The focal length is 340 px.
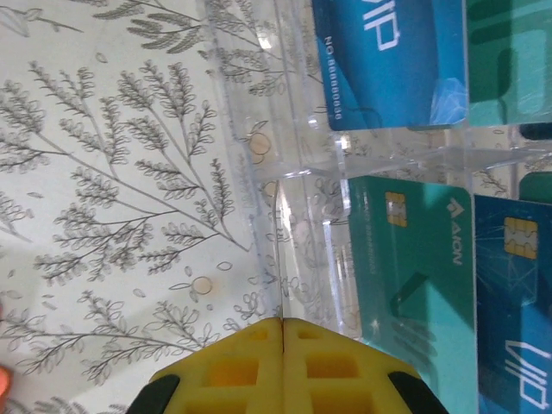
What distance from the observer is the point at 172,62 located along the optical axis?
13.2 centimetres

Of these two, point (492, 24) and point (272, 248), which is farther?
point (272, 248)

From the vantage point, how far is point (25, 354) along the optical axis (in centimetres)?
14.8

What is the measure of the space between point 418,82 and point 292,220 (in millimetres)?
88

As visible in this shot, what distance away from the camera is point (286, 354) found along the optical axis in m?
0.070

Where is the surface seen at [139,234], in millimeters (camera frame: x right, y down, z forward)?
(-60, 12, 145)

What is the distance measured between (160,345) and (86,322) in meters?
0.035

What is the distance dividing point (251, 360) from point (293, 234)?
90 mm

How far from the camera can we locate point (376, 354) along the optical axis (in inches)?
2.72

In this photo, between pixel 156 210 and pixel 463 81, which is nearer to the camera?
pixel 463 81

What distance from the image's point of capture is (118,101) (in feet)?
0.432

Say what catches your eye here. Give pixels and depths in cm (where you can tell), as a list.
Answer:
- clear rack (302,172)
- blue VIP card (392,52): 8.5 cm
- teal card (414,276)

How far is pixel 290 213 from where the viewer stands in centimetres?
15.5

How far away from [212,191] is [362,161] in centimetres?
6.5

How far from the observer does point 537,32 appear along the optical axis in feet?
0.226

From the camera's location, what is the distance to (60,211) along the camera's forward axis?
0.137m

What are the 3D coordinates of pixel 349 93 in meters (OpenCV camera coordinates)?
(0.022, -0.035, 0.103)

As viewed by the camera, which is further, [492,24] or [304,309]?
[304,309]
